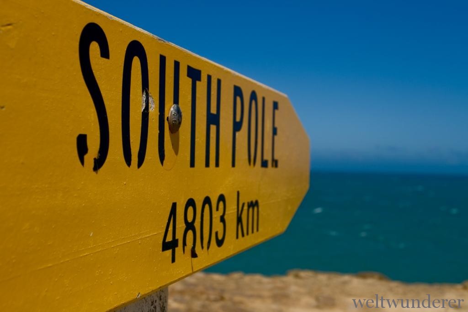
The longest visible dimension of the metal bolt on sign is 22 millimeters.
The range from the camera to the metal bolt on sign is 563 millimeters.
